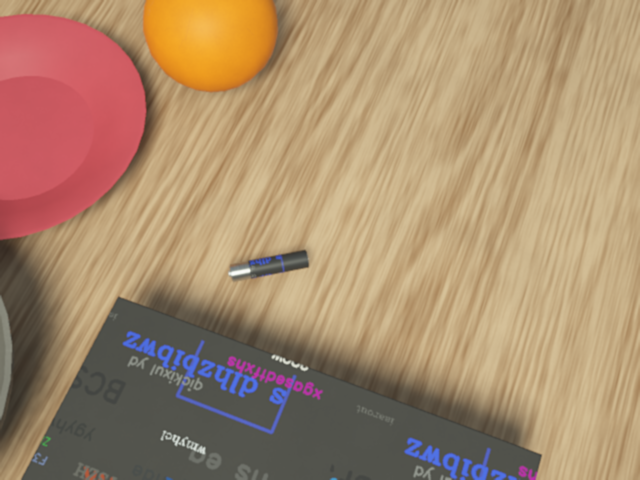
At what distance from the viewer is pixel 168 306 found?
45.8 cm

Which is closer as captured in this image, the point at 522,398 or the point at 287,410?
the point at 287,410

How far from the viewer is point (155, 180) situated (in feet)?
1.620

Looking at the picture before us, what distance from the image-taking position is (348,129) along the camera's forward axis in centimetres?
51.0

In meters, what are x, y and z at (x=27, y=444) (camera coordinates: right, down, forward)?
(-0.151, 0.105, 0.424)

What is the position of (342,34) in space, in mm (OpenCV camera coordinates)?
(15, -136, 543)

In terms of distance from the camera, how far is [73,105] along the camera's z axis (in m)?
0.513

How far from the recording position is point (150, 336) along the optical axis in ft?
1.319

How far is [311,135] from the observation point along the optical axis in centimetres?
50.8

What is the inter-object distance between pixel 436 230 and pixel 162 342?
17.4 centimetres

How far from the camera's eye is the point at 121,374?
0.394m

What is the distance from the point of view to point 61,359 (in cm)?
44.5

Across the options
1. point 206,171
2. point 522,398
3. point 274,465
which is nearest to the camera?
point 274,465

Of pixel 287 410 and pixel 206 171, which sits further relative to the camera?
pixel 206 171

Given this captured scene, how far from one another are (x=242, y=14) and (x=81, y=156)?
13.0 centimetres

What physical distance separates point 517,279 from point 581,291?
3.6 cm

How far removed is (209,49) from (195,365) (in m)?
0.182

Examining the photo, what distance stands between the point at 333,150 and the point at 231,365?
0.166 meters

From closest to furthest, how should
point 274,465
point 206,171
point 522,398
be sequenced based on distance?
point 274,465 → point 522,398 → point 206,171

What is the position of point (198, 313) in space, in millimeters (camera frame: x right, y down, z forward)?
(-67, 41, 456)

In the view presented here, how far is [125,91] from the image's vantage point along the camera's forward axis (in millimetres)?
502

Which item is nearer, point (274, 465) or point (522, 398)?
point (274, 465)

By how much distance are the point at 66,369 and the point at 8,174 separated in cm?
12.9
